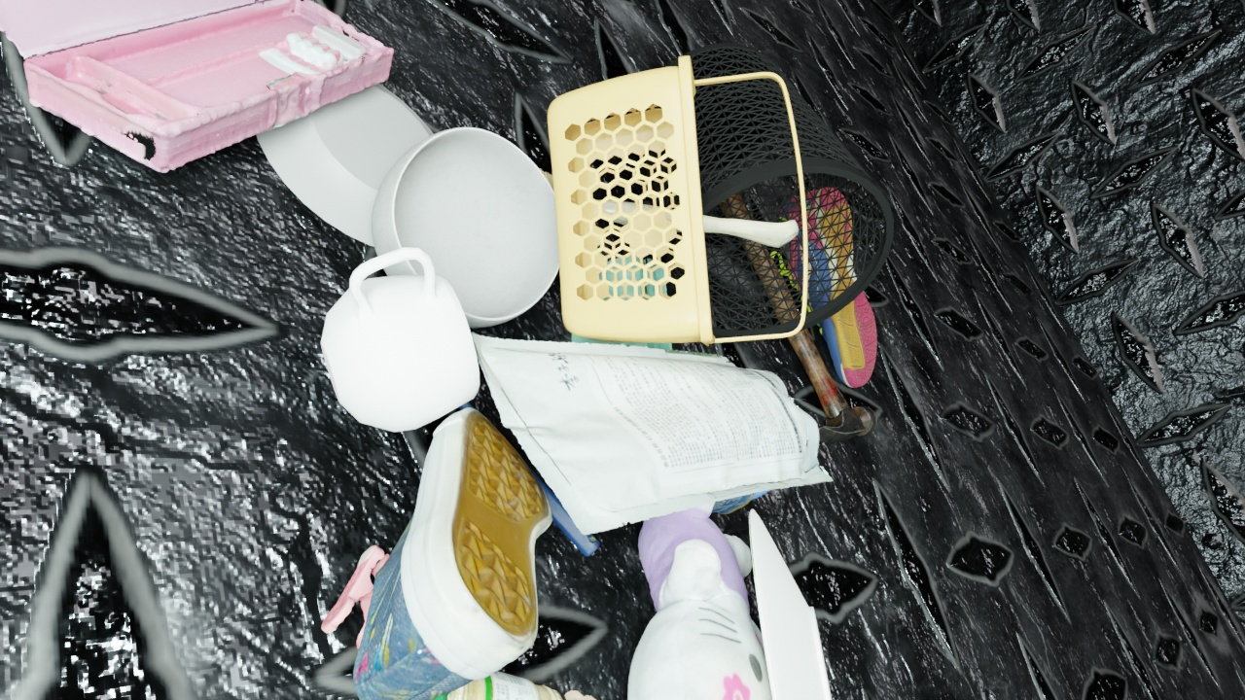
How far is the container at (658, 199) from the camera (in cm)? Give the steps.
Opposite edges: (681, 56), (681, 343)
Actual span ≈ 20.0 cm
Span in pixels = 343 - 56 = 287 px
Focal length ≈ 890 px
Distance = focal length * actual span / span in pixels = 890 * 20.0 / 287 = 62.0 cm
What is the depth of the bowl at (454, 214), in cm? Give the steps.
Opposite edges: (471, 127), (471, 327)
Actual span ≈ 13.9 cm
Span in pixels = 327 - 127 = 200 px
Distance = focal length * actual span / span in pixels = 890 * 13.9 / 200 = 61.9 cm
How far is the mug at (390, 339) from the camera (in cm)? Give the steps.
Opposite edges: (364, 261), (429, 424)
Actual span ≈ 9.9 cm
Span in pixels = sqrt((429 - 364)^2 + (424 - 261)^2) = 175 px
Distance = focal length * actual span / span in pixels = 890 * 9.9 / 175 = 50.3 cm
